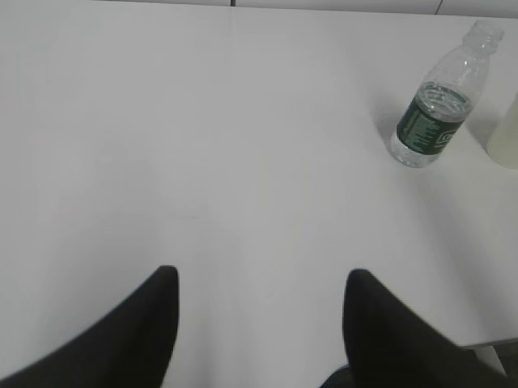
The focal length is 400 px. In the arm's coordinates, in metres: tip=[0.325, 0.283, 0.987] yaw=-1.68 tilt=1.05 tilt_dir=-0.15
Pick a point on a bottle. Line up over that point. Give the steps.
Bottle: pixel (437, 101)
Spot straight below the gripper: below the image
Offset right in the image ≈ 0.193 m
Offset up in the image ≈ 0.278 m
Image right, in the arm's axes = (cos(yaw), sin(yaw)) = (cos(-1.68), sin(-1.68)) = (-0.109, -0.994)
Image up, in the arm's axes = (-sin(yaw), cos(yaw)) = (0.994, -0.109)
Move = offset right · image right + offset up · image up = 0.193 · (-0.109, -0.994) + 0.278 · (0.994, -0.109) = (0.255, -0.222) m
Target = tip + move = (0.325, 0.283) + (0.255, -0.222) = (0.580, 0.061) m
Distance to move = √(0.255² + (-0.222)²) = 0.338 m
Lined up before the move (within 0.02 m)? 0.338 ≥ 0.02, so no
